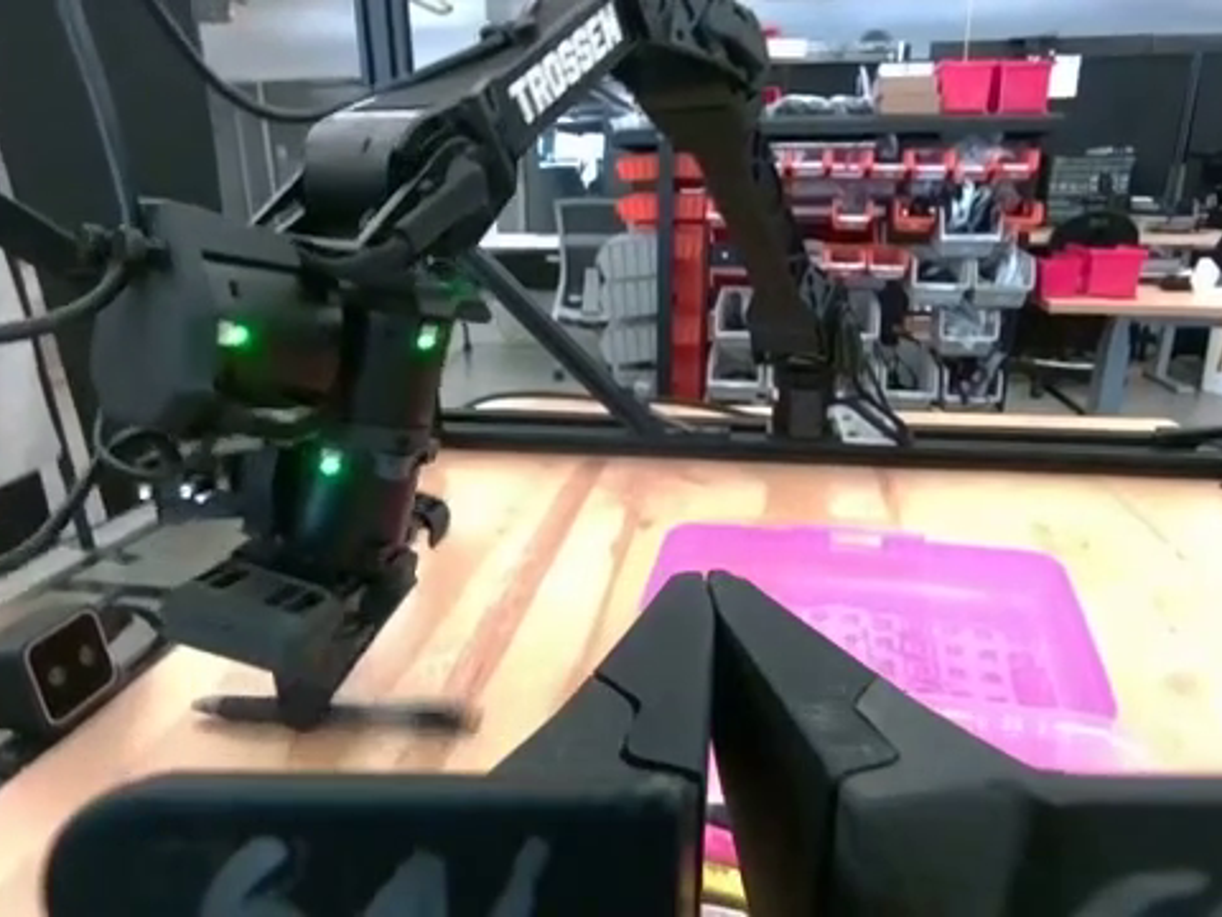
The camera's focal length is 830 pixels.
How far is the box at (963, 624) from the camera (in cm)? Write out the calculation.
Physical span ~ 21.0 cm
Opposite edges: (740, 524), (1114, 692)
Span in pixels = sqrt((1114 - 740)**2 + (692 - 524)**2) = 410 px
Depth = focal length * physical span / span in pixels = 830 * 21.0 / 410 = 42.5 cm
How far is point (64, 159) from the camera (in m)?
2.235
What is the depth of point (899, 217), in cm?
211.9
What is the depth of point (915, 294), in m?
2.147
